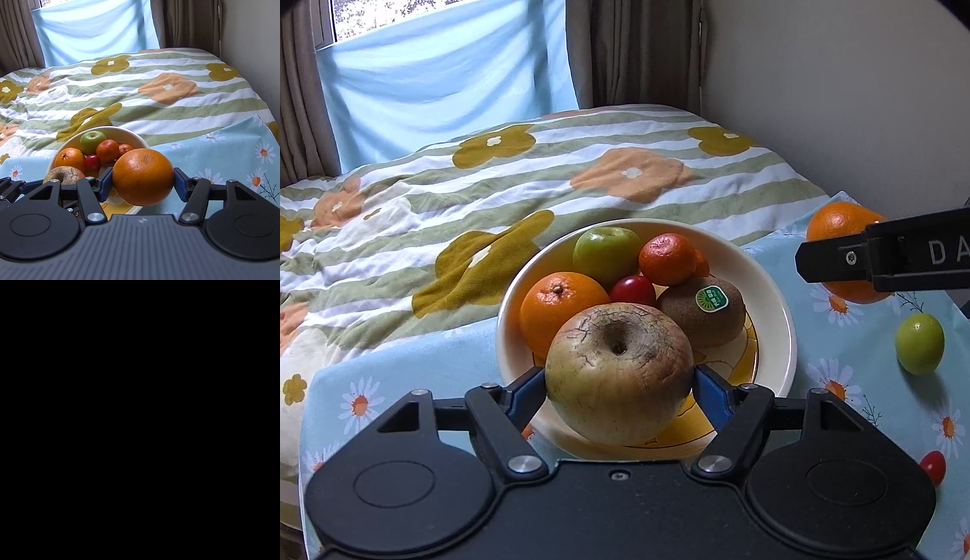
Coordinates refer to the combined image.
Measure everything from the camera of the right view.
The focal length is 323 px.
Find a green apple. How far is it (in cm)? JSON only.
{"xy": [605, 255], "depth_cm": 22.0}
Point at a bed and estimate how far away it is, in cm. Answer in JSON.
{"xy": [496, 194], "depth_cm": 69.5}
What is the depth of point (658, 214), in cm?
63.1
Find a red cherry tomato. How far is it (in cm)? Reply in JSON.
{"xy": [632, 291], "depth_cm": 21.0}
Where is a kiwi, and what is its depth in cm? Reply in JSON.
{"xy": [705, 310], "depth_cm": 19.9}
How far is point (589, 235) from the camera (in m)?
0.228
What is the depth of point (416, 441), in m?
0.061
